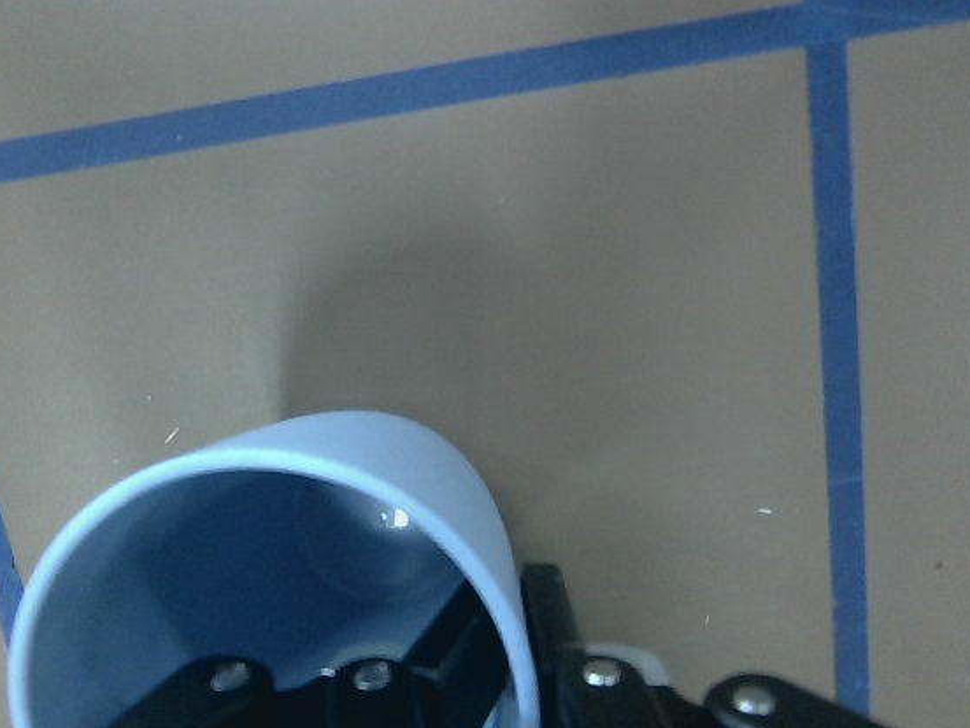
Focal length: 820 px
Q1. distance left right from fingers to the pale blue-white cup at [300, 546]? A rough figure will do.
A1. 5 centimetres to the left.

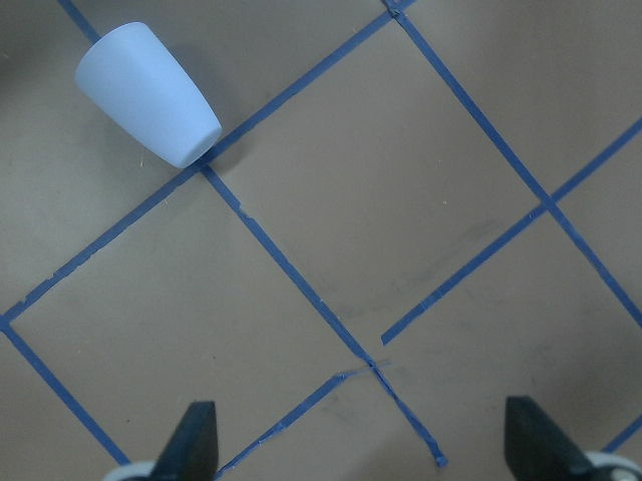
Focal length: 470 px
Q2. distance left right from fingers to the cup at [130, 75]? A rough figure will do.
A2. 17 centimetres to the left.

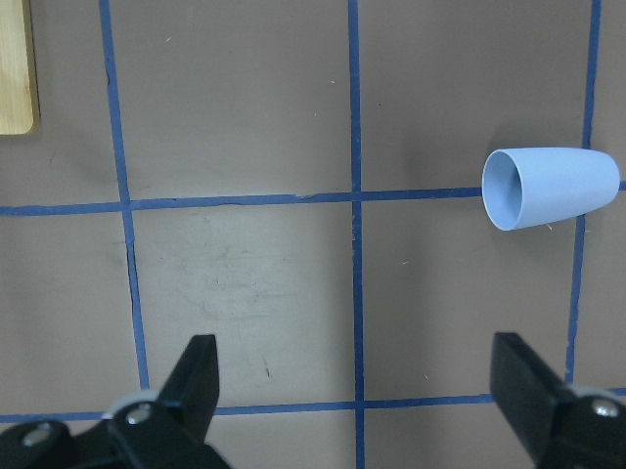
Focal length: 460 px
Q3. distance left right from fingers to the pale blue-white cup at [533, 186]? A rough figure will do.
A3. 17 centimetres to the right.

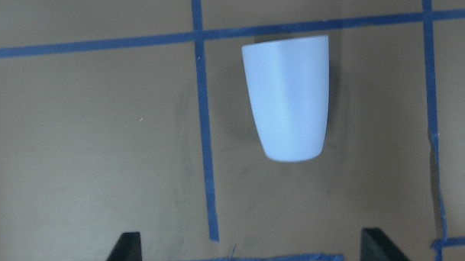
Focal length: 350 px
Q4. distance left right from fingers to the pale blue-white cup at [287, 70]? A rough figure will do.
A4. 4 centimetres to the right.

